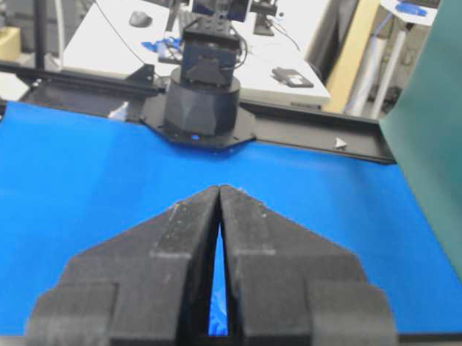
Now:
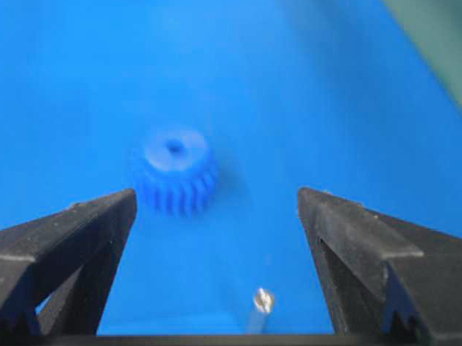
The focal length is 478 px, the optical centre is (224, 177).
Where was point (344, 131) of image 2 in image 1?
hidden
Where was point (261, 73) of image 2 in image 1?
hidden
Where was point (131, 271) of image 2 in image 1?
out of view
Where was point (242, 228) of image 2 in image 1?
out of view
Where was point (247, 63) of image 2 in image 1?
hidden
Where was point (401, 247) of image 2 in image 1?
on the gripper
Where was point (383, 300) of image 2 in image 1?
on the gripper
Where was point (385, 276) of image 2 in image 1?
on the gripper
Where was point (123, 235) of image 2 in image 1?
on the gripper
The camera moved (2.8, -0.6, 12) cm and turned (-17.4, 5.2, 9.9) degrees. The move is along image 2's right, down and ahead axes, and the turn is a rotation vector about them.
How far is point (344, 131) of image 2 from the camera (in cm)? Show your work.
Same point in image 1: hidden, so can't triangulate
Depth by eye ≈ 44.3 cm
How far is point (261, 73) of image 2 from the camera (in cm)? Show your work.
Same point in image 1: hidden, so can't triangulate
Depth by eye ≈ 50.0 cm
